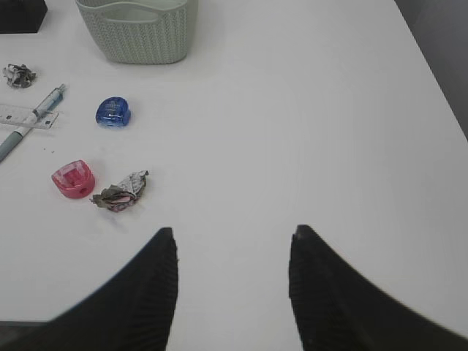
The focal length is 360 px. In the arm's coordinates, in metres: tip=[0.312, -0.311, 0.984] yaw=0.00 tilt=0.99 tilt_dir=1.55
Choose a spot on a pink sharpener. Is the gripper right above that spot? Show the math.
Pink sharpener: at (74, 179)
Spot straight below the gripper: (220, 331)
Offset right in the picture ≈ -0.156 m
Offset up in the picture ≈ 0.149 m
Picture right, in the arm's axes = (cos(yaw), sin(yaw)) = (cos(0.00), sin(0.00)) = (1.000, 0.000)
Picture up, in the arm's axes = (-sin(yaw), cos(yaw)) = (0.000, 1.000)
Move = offset right × picture right + offset up × picture up = -0.156 × (1.000, 0.000) + 0.149 × (0.000, 1.000) = (-0.156, 0.149) m
Target = tip + move = (0.312, -0.311) + (-0.156, 0.149) = (0.156, -0.162) m
Distance to move = √((-0.156)² + 0.149²) = 0.216 m
Lined up (within 0.02 m)? 0.216 ≥ 0.02, so no
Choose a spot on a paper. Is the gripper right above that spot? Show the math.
Paper: at (118, 197)
Spot straight below the gripper: (220, 331)
Offset right in the picture ≈ -0.105 m
Offset up in the picture ≈ 0.124 m
Picture right, in the arm's axes = (cos(yaw), sin(yaw)) = (cos(0.00), sin(0.00)) = (1.000, 0.000)
Picture up, in the arm's axes = (-sin(yaw), cos(yaw)) = (0.000, 1.000)
Move = offset right × picture right + offset up × picture up = -0.105 × (1.000, 0.000) + 0.124 × (0.000, 1.000) = (-0.105, 0.124) m
Target = tip + move = (0.312, -0.311) + (-0.105, 0.124) = (0.207, -0.187) m
Distance to move = √((-0.105)² + 0.124²) = 0.162 m
Lined up (within 0.02 m)? 0.162 ≥ 0.02, so no
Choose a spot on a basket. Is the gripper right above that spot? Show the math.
Basket: at (142, 31)
Spot straight below the gripper: (220, 331)
Offset right in the picture ≈ -0.104 m
Offset up in the picture ≈ 0.353 m
Picture right, in the arm's axes = (cos(yaw), sin(yaw)) = (cos(0.00), sin(0.00)) = (1.000, 0.000)
Picture up, in the arm's axes = (-sin(yaw), cos(yaw)) = (0.000, 1.000)
Move = offset right × picture right + offset up × picture up = -0.104 × (1.000, 0.000) + 0.353 × (0.000, 1.000) = (-0.104, 0.353) m
Target = tip + move = (0.312, -0.311) + (-0.104, 0.353) = (0.208, 0.042) m
Distance to move = √((-0.104)² + 0.353²) = 0.368 m
Lined up (within 0.02 m)? 0.368 ≥ 0.02, so no
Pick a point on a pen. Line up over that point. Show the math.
Pen: at (54, 98)
Spot straight below the gripper: (220, 331)
Offset right in the picture ≈ -0.217 m
Offset up in the picture ≈ 0.282 m
Picture right, in the arm's axes = (cos(yaw), sin(yaw)) = (cos(0.00), sin(0.00)) = (1.000, 0.000)
Picture up, in the arm's axes = (-sin(yaw), cos(yaw)) = (0.000, 1.000)
Move = offset right × picture right + offset up × picture up = -0.217 × (1.000, 0.000) + 0.282 × (0.000, 1.000) = (-0.217, 0.282) m
Target = tip + move = (0.312, -0.311) + (-0.217, 0.282) = (0.095, -0.029) m
Distance to move = √((-0.217)² + 0.282²) = 0.356 m
Already lined up (within 0.02 m)? 0.356 ≥ 0.02, so no
